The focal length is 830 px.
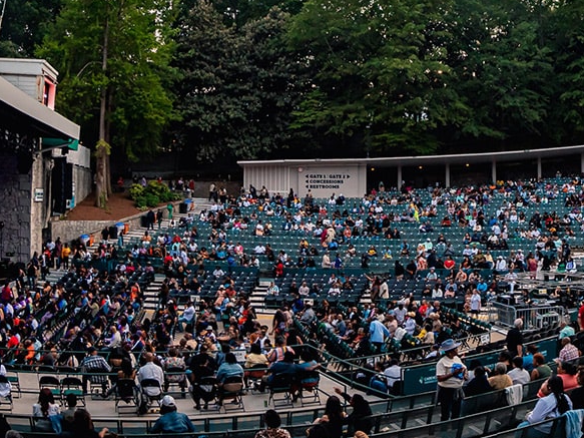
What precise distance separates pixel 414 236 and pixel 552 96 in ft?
79.3

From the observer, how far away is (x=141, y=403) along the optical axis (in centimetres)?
1389

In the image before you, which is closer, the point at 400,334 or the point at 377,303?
the point at 400,334

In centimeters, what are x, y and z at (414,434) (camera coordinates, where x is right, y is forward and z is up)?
(129, 869, -220)

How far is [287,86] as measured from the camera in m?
51.9

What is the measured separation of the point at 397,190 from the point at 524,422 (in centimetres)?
3350

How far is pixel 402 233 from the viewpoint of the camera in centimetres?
3226

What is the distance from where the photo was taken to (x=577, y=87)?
49444 mm

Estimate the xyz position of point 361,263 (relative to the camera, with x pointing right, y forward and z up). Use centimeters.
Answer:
(251, 2936, -151)

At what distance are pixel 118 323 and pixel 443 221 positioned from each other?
16.4 m

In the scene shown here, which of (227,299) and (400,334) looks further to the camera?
(227,299)

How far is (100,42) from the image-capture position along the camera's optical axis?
42.8 m

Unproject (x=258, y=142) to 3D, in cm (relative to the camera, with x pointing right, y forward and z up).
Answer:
(-182, 5007, 463)

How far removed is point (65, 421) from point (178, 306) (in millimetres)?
12226

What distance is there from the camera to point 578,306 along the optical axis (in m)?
19.2

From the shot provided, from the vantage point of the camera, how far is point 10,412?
1385cm

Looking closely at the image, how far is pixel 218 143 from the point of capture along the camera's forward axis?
50088 millimetres

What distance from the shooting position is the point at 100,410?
14.6m

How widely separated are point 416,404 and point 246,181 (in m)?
34.5

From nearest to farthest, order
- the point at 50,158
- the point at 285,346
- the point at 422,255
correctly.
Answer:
the point at 285,346 < the point at 422,255 < the point at 50,158

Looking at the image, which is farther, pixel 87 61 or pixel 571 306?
pixel 87 61

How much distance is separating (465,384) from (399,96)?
41.2m

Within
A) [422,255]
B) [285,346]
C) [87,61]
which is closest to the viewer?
[285,346]
